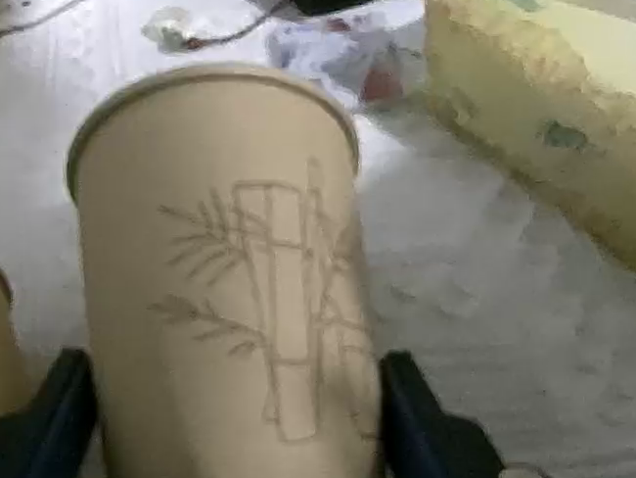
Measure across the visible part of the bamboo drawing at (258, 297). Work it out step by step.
Physical size ≈ 4.2 cm
Opposite edges: (243, 180), (275, 428)
Size in the image = √((275 - 243)² + (428 - 180)²) = 250 px
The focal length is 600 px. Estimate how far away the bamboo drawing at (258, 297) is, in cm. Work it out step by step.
Distance from the camera = focal length × physical size / size in the image = 600 × 4.2 / 250 = 10.1 cm
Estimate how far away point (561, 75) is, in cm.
13.9
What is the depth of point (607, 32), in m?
0.141
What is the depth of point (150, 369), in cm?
9.4
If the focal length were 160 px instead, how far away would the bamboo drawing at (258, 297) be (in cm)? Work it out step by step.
Distance from the camera = focal length × physical size / size in the image = 160 × 4.2 / 250 = 2.7 cm
